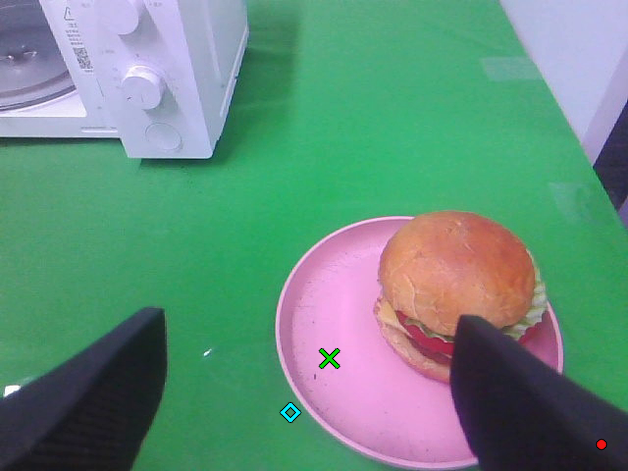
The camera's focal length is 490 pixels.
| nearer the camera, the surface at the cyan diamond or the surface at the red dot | the surface at the red dot |
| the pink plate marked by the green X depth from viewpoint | 37.2 cm |
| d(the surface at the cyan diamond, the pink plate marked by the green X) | 4.8 cm |
